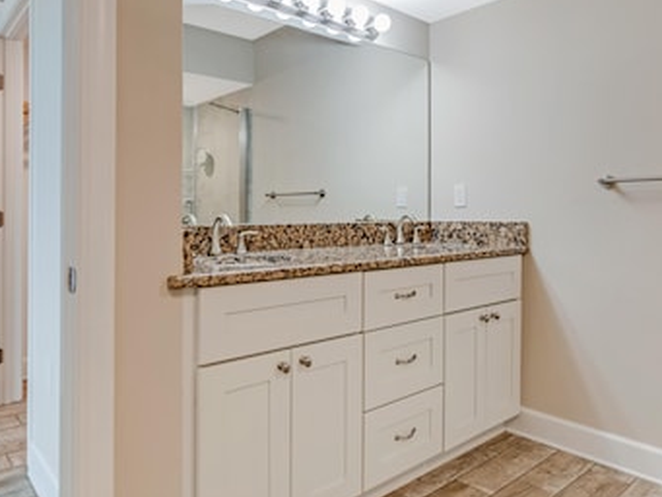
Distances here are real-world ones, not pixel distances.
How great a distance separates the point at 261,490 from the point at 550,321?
5.01ft

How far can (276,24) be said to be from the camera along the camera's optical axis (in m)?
2.11

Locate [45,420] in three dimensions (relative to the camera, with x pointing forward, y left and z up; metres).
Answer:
(1.82, 1.01, -0.60)

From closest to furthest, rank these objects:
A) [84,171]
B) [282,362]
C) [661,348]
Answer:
[84,171], [282,362], [661,348]

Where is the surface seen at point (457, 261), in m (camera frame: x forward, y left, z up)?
(2.05, -0.50, -0.04)

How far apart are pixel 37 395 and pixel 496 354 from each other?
1851 millimetres

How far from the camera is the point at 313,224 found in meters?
2.31

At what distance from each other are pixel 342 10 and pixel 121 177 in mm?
1549

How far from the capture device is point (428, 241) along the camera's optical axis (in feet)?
8.93

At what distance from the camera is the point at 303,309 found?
5.01 feet

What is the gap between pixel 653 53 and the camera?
1.97 metres

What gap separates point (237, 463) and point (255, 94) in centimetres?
142

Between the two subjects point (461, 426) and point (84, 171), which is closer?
point (84, 171)

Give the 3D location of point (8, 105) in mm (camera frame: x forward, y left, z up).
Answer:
(2606, 1737, 774)

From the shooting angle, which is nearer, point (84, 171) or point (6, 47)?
point (84, 171)

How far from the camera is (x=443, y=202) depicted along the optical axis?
2.70 metres

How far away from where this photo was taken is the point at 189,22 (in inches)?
73.0

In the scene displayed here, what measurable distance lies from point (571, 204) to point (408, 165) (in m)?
0.80

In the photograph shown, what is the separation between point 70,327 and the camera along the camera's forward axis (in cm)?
115

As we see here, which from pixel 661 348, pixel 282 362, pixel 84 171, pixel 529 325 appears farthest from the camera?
pixel 529 325

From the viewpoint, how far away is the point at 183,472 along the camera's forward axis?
134 cm

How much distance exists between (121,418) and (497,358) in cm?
165

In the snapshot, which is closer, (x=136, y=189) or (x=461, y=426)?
(x=136, y=189)
